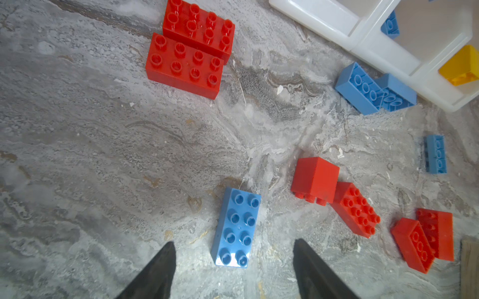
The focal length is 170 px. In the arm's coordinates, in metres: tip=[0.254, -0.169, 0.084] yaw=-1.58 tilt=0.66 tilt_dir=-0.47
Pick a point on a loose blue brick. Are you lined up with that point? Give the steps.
Loose blue brick: at (237, 225)
Spot straight below the gripper: (207, 218)
Gap right in the picture ≈ 0.024 m
Gap up in the picture ≈ -0.004 m
Picture right, in the arm's axes = (cos(yaw), sin(yaw)) = (cos(-1.58), sin(-1.58)) = (-0.009, -1.000)
Picture up, in the arm's axes = (-sin(yaw), cos(yaw)) = (1.000, -0.009)
Move = gap right × picture right + gap up × picture up = 0.024 × (-0.009, -1.000) + (-0.004) × (1.000, -0.009) = (-0.004, -0.024) m
Goal = tip + move = (0.254, -0.169) + (-0.004, -0.024) = (0.250, -0.193) m
Distance to move = √((-0.004)² + (-0.024)²) = 0.024 m
Lined up (within 0.02 m)? 0.024 ≥ 0.02, so no
